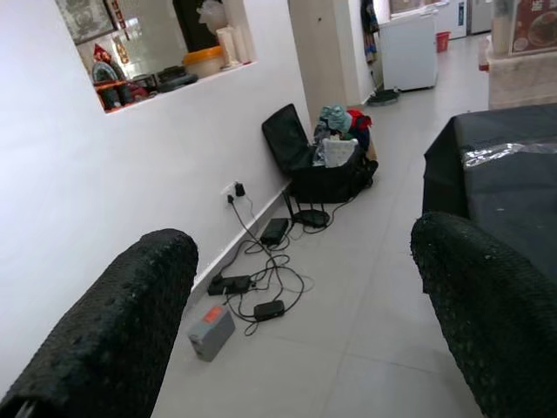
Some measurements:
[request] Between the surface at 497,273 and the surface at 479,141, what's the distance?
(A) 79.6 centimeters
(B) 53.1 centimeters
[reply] B
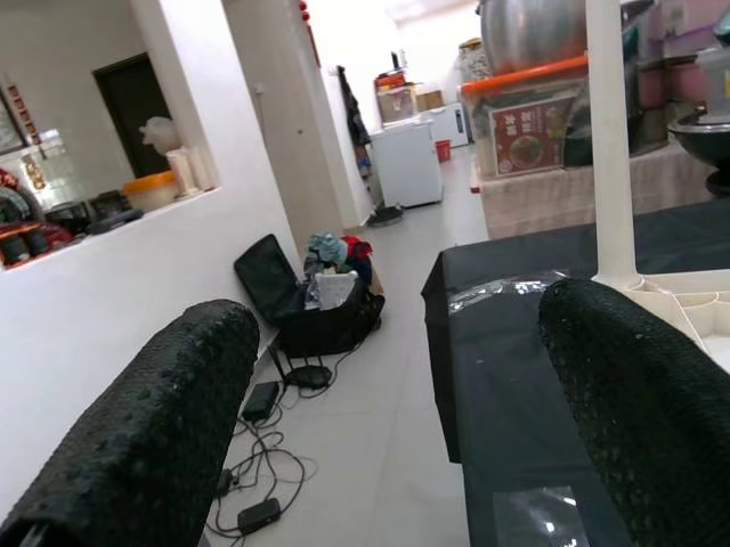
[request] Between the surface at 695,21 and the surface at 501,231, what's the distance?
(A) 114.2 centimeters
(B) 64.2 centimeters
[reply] B
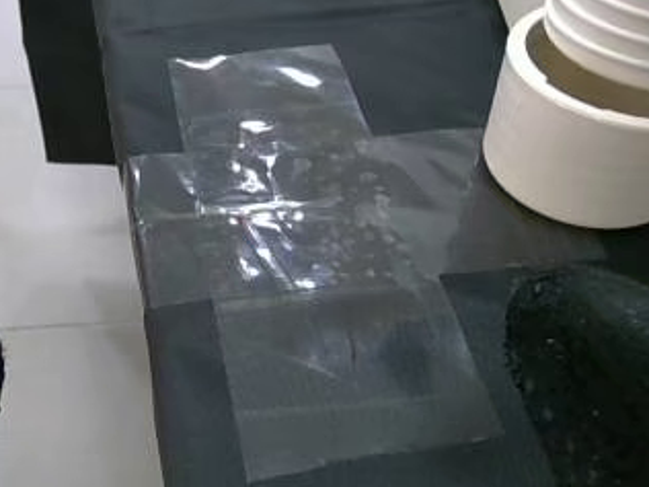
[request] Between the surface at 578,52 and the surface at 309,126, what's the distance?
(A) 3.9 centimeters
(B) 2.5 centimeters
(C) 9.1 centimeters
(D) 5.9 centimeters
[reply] C
